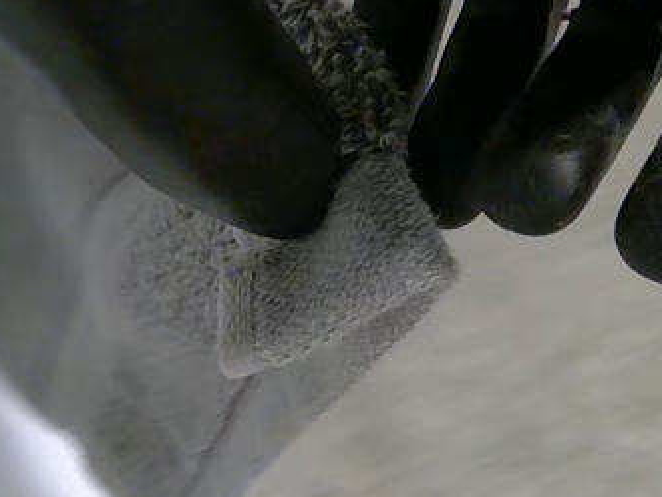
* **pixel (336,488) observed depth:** 0.57 meters
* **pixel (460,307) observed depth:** 0.55 meters
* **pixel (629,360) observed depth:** 0.52 meters
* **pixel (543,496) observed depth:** 0.54 meters
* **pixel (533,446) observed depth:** 0.54 meters
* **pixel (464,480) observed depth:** 0.55 meters
